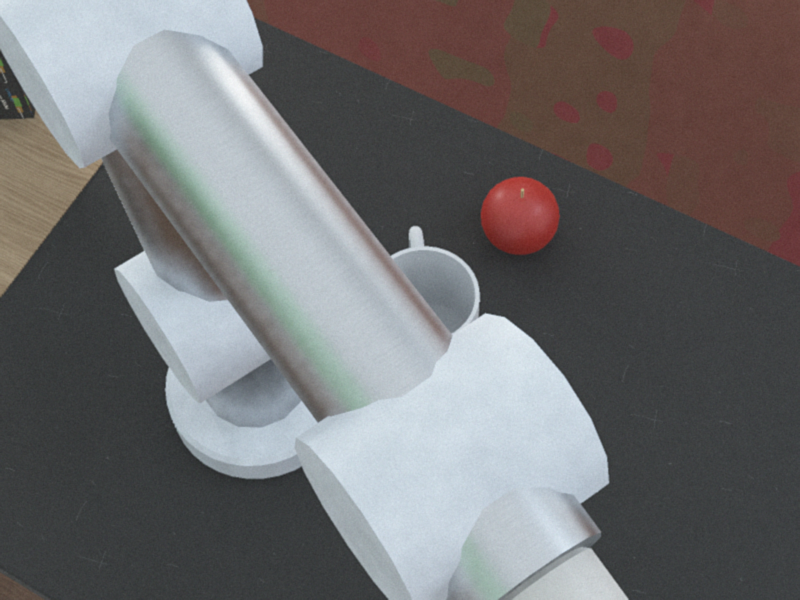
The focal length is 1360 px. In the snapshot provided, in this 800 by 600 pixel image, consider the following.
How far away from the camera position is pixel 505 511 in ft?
2.04

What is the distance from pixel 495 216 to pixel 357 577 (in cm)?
30.6

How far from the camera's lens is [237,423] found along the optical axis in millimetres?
1021

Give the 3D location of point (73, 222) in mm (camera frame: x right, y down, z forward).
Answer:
(-278, -66, 1157)

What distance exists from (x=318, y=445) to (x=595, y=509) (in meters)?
0.45

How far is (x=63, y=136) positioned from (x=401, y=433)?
0.874 ft

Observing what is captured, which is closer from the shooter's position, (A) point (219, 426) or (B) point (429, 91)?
(A) point (219, 426)

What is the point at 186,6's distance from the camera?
0.71 meters

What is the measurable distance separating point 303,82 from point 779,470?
1.741ft

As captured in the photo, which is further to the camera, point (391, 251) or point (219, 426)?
point (391, 251)

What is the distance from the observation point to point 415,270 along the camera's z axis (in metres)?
1.06

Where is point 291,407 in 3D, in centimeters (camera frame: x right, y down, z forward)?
(-8.2, 8.1, 102.7)

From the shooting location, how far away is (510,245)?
3.598 feet

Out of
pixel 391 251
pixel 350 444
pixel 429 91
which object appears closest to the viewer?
pixel 350 444

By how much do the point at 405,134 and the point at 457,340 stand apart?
55.0 centimetres

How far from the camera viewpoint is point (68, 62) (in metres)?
0.69

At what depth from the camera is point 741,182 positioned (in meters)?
1.60

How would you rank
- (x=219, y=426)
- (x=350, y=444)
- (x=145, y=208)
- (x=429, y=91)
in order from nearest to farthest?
(x=350, y=444) → (x=145, y=208) → (x=219, y=426) → (x=429, y=91)

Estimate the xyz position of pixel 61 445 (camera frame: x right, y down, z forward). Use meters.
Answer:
(-0.265, 0.114, 1.061)

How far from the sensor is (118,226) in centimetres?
115.4

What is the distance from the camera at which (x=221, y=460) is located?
3.341ft

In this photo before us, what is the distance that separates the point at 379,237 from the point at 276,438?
0.21 m

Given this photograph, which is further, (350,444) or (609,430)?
(609,430)
